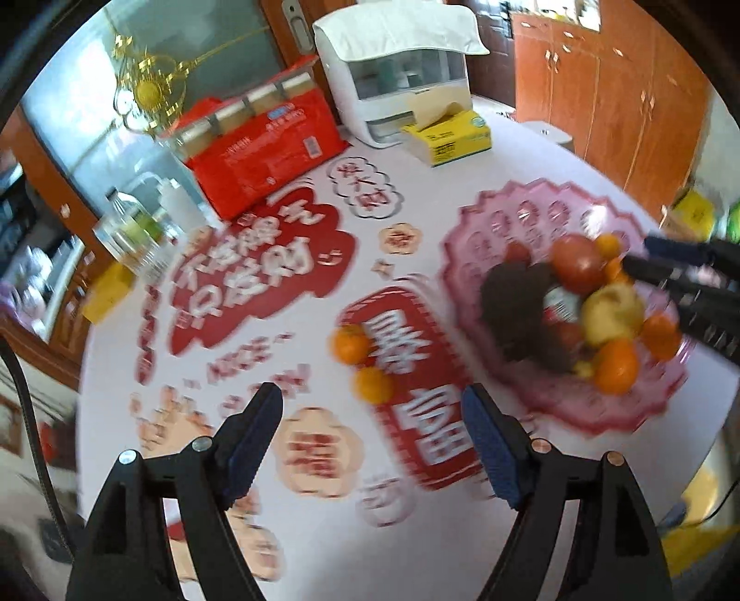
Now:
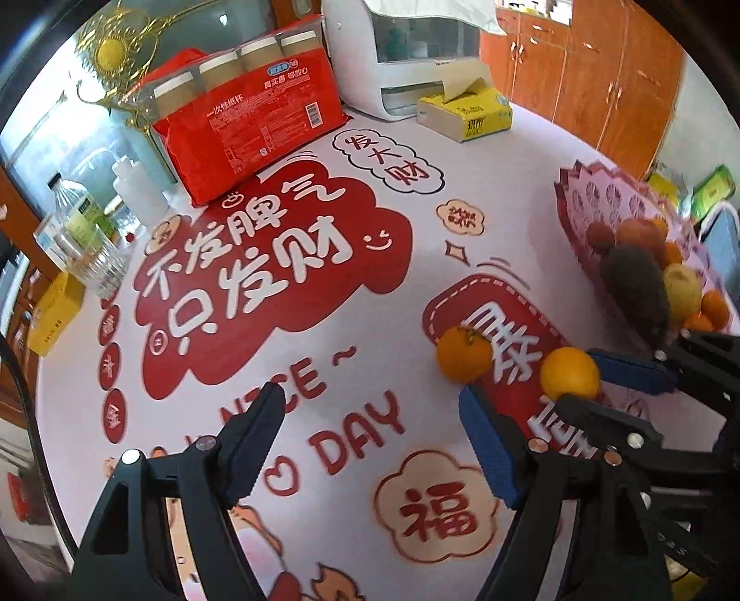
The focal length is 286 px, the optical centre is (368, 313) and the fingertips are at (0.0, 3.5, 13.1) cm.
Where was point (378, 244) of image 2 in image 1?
[330, 260]
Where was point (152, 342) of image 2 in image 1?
[177, 318]
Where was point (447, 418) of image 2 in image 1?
[337, 389]
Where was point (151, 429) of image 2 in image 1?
[167, 375]
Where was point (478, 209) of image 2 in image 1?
[418, 231]
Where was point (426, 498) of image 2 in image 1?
[306, 441]
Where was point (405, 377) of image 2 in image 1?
[319, 356]
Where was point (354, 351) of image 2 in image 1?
[293, 335]
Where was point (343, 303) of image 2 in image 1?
[295, 302]
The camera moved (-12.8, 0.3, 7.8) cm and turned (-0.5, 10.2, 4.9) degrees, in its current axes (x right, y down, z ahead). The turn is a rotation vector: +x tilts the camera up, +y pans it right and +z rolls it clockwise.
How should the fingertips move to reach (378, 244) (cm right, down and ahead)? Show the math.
In image 1: (330, 260)
Lens distortion: small
Without the rotation = (330, 260) rotated by (0.5, -10.2, -4.9) degrees = (272, 261)
Parallax in x = 272 - 378 = -106 px
Pixels from centre = 272 - 368 = -96 px
Depth = (focal length · move right - pixels from centre · move ahead) / parallax = (286 · (-12.8) - (-96) · 7.8) / (-106) = (-3660.8 - (-748.8)) / (-106) = -2912 / (-106) = 27.5 cm
Right of the camera ≈ 1.0 cm
Down from the camera ≈ -6.8 cm
From the fingertips = (right, down, depth) - fingertips = (1.0, -6.8, 27.5) - (0.0, 3.5, 13.1) = (1.0, -10.3, 14.4) cm
Between the fingers? no
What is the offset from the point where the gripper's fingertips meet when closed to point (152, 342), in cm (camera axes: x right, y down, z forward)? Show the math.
In image 1: (177, 318)
Lens distortion: too large to triangulate
Depth ≈ 24.1 cm
Right of the camera ≈ -23.2 cm
Down from the camera ≈ 3.1 cm
From the fingertips = (right, down, depth) - fingertips = (-23.2, 3.1, 24.1) - (0.0, 3.5, 13.1) = (-23.2, -0.4, 11.0) cm
Between the fingers? no
